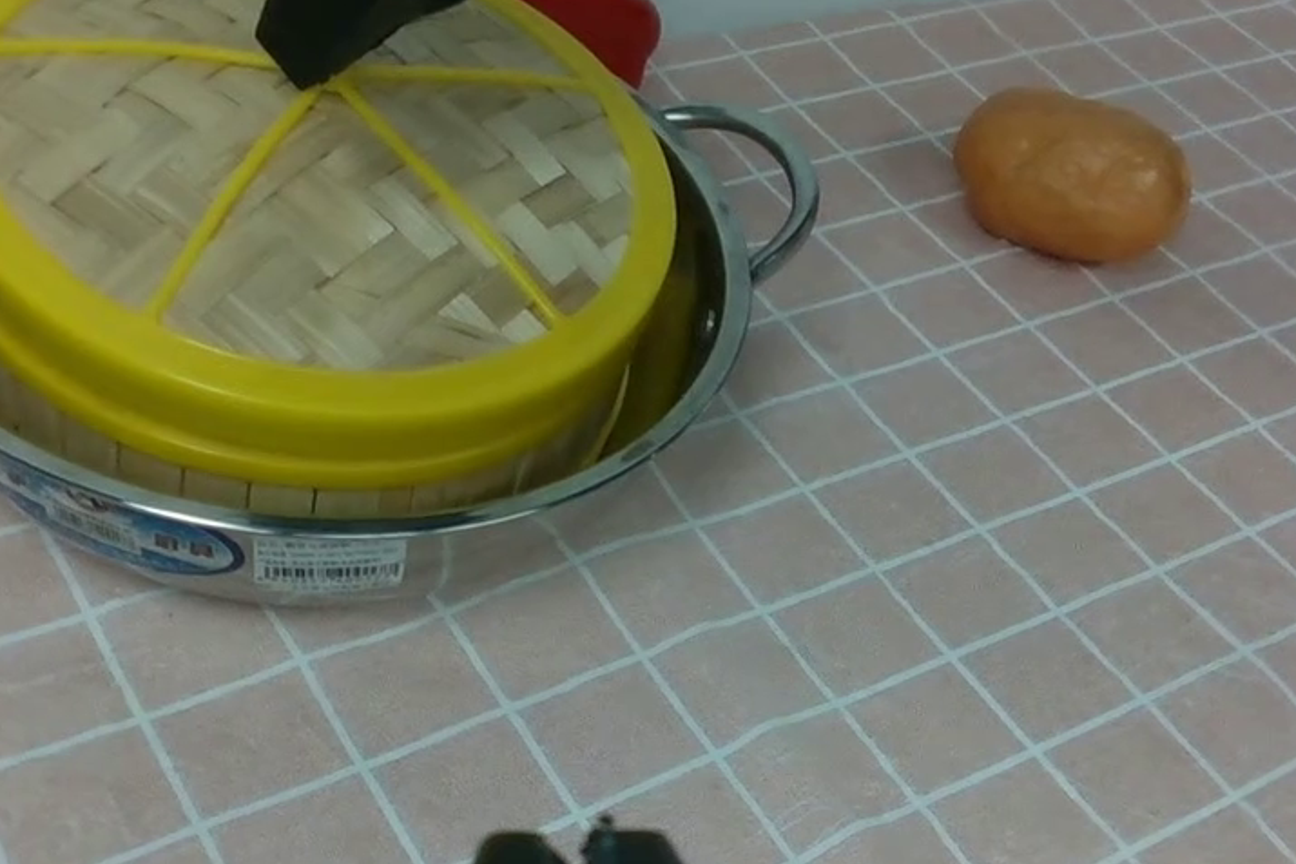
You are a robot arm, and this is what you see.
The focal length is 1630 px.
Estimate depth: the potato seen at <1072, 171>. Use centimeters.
about 64.0 centimeters
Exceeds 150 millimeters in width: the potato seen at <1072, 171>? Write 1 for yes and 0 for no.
0
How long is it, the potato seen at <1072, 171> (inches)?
about 3.7 inches
